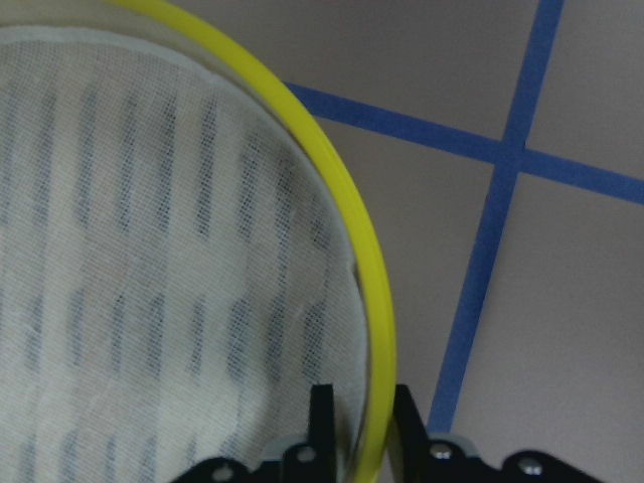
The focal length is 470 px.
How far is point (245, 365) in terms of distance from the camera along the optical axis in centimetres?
16.5

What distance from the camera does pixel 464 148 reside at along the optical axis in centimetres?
18.5

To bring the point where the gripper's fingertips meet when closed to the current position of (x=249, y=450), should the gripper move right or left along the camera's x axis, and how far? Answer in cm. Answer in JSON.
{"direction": "left", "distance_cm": 3.9}

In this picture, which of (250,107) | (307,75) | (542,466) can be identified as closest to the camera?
(542,466)

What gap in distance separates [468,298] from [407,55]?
0.100m

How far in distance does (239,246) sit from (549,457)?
0.367 ft

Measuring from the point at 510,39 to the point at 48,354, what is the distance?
211 mm

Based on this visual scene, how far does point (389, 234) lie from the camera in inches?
7.29

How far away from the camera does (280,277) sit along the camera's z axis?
0.541 ft

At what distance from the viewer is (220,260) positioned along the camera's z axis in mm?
165

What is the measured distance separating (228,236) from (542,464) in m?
0.116

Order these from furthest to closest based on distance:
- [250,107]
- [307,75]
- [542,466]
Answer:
[307,75]
[250,107]
[542,466]

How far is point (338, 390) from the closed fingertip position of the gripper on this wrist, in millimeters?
11

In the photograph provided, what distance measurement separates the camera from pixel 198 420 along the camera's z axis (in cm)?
16.5

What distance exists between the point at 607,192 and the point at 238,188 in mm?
145

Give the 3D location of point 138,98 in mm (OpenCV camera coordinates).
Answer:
(-66, -49, 161)

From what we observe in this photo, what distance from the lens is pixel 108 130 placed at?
163mm

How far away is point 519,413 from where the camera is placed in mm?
187

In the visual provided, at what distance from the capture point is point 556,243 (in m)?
0.186

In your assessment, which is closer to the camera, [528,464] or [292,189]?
[528,464]

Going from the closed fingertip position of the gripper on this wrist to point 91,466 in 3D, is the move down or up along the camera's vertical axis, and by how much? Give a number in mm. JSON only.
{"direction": "down", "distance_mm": 21}

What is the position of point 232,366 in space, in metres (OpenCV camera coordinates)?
(-0.034, 0.046, 0.165)

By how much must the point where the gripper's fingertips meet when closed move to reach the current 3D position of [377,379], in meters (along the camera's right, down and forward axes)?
(0.004, -0.018, -0.022)

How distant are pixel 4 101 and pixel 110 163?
1.65 inches

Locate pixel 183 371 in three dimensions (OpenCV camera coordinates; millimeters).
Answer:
(-51, 47, 165)

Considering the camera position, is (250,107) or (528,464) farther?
(250,107)

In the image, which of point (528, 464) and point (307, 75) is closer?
point (528, 464)
